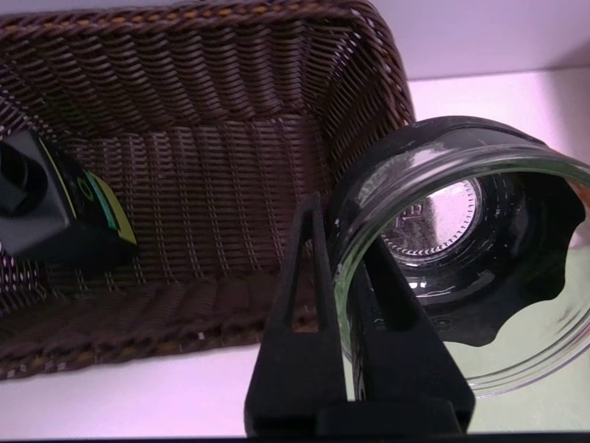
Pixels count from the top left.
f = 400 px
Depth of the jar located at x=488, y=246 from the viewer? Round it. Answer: The depth is 13 cm.
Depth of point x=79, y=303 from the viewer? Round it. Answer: The depth is 28 cm.
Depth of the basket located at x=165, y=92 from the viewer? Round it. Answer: The depth is 29 cm.
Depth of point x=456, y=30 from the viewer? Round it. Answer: The depth is 29 cm.
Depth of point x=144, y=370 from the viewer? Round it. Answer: The depth is 29 cm.
